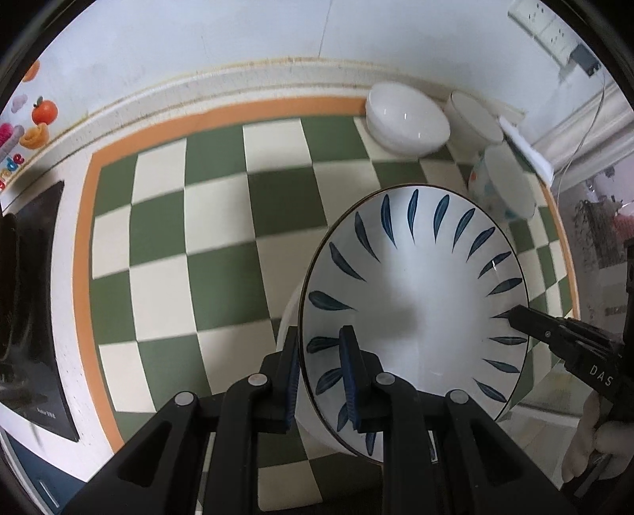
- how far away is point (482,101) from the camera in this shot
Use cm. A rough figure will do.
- 35 cm
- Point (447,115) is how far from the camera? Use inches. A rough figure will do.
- 11 in
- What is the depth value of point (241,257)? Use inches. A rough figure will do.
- 9 in
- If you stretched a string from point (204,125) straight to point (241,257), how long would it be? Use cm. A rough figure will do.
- 20 cm
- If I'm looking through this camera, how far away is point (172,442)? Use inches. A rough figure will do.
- 2 in
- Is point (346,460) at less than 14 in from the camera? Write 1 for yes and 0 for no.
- 1
